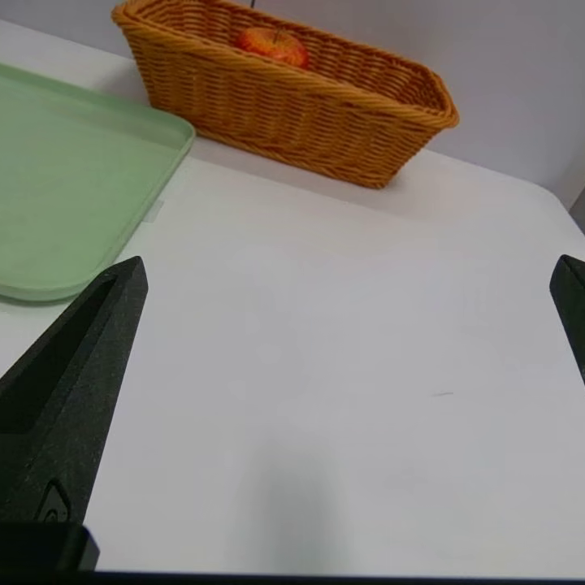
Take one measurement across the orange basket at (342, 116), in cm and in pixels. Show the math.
Actual size ≈ 25.5 cm
Edges: (127, 39), (430, 138)
Size in pixels = √((430 - 127)² + (138 - 39)²) = 319 px
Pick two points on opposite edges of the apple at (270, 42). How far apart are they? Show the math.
Actual size ≈ 6.5 cm
Edges: (241, 33), (307, 54)
Size in pixels = √((307 - 241)² + (54 - 33)²) = 69 px
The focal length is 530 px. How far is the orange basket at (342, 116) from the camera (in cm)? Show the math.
Distance = focal length · actual size / size in pixels = 530 · 25.5 / 319 = 42.4 cm
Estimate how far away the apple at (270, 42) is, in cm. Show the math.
Distance = focal length · actual size / size in pixels = 530 · 6.5 / 69 = 49.9 cm
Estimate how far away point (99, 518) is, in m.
0.19
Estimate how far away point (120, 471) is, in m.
0.21
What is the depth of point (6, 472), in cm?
6.5
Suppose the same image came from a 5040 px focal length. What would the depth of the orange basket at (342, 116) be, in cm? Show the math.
Distance = focal length · actual size / size in pixels = 5040 · 25.5 / 319 = 402.9 cm
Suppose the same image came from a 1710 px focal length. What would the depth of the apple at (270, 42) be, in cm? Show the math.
Distance = focal length · actual size / size in pixels = 1710 · 6.5 / 69 = 161.1 cm
